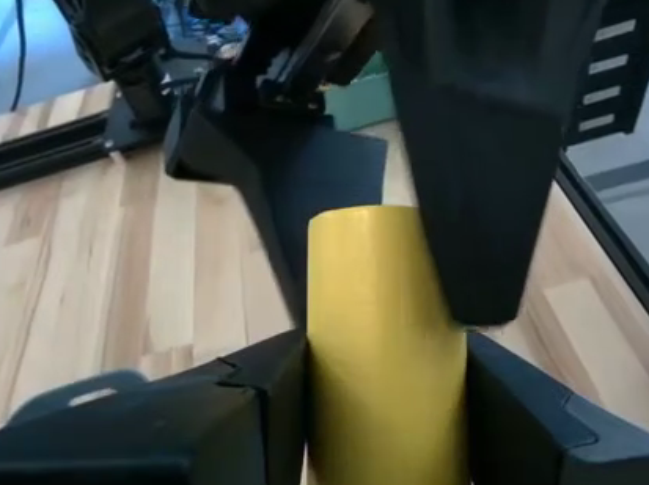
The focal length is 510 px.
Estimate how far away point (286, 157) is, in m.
0.14
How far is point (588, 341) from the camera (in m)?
0.33
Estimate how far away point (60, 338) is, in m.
0.44
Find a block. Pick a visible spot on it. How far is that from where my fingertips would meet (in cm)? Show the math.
Where the fingertips would meet: pixel (377, 357), depth ≈ 11.0 cm
Block: pixel (384, 372), depth ≈ 8.6 cm
Forward = object depth - fingertip depth = 8.6 - 11.0 = -2.4 cm
Right of the fingertips ≈ -0.1 cm
Down from the fingertips ≈ -0.2 cm
Distance = sqrt(forward^2 + right^2 + down^2) = sqrt((-2.4)^2 + (-0.1)^2 + (-0.2)^2) = 2.4 cm
